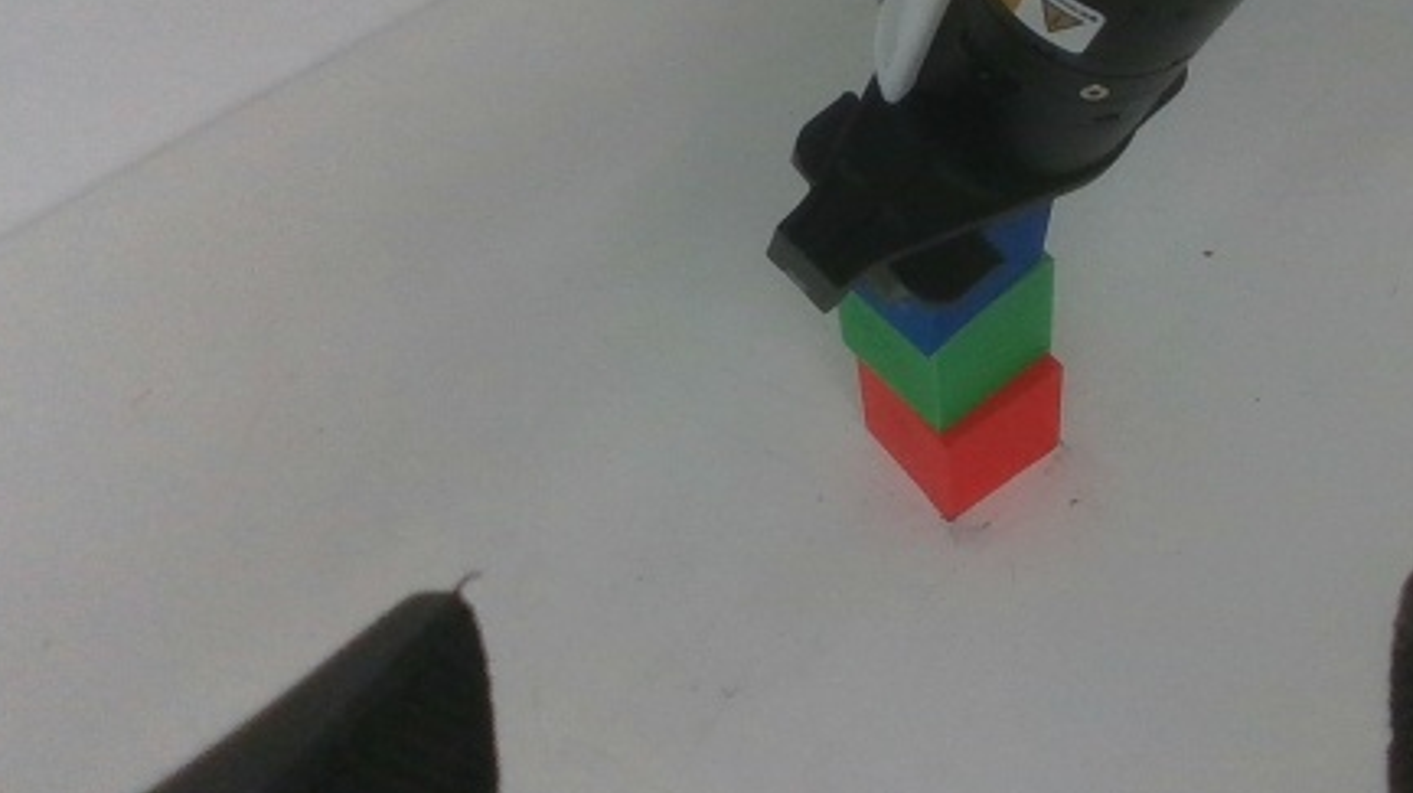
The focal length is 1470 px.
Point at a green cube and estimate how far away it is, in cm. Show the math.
Position in the image: (947, 376)
Edge pixels: (872, 367), (1048, 334)
Size in pixels = sqrt((1048 - 872)^2 + (367 - 334)^2) = 179 px
True size ≈ 5.7 cm
Depth = focal length * true size / size in pixels = 1470 * 5.7 / 179 = 46.8 cm
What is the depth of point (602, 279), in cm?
58.2
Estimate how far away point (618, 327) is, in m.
0.567
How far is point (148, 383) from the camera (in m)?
0.573
